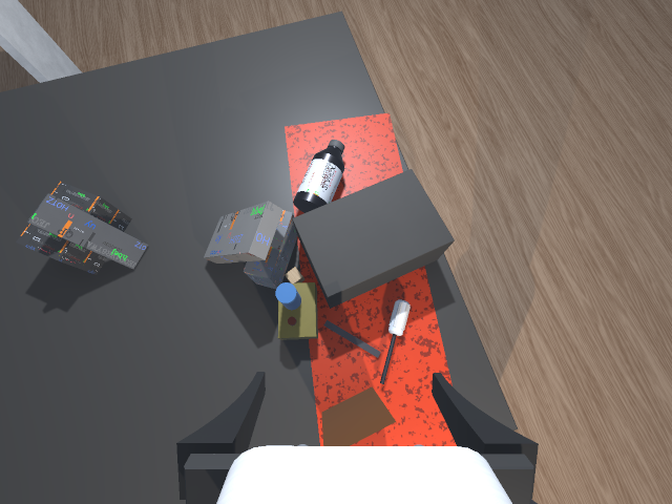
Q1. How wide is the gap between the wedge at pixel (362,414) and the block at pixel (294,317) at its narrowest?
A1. approximately 10.1cm

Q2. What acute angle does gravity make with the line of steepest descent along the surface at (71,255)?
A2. approximately 0°

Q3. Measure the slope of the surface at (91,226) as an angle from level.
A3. approximately 59°

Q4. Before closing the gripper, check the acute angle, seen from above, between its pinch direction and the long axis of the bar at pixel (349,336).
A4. approximately 30°

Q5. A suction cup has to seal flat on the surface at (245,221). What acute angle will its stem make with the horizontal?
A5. approximately 43°

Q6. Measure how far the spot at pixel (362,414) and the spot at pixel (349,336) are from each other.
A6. approximately 13.4cm

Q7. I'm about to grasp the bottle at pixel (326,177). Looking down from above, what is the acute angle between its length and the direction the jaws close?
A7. approximately 70°

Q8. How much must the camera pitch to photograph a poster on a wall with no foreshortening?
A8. approximately 72°

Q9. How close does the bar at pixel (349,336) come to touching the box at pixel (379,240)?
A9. approximately 1.9cm

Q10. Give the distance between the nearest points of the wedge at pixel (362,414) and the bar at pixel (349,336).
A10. approximately 4.3cm

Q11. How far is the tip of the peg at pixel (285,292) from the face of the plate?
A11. approximately 6.2cm

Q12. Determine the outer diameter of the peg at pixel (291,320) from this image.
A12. approximately 1.3cm

